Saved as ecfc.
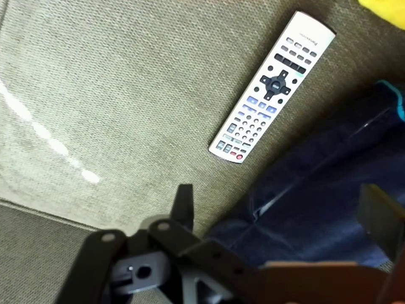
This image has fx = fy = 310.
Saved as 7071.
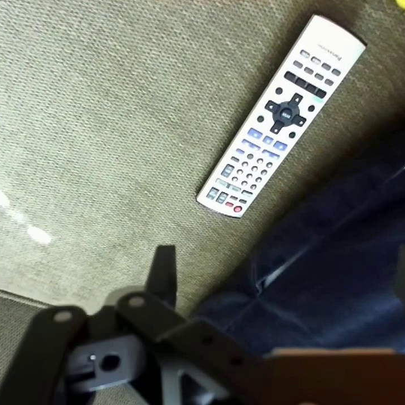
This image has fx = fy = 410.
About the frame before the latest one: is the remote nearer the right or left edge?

right

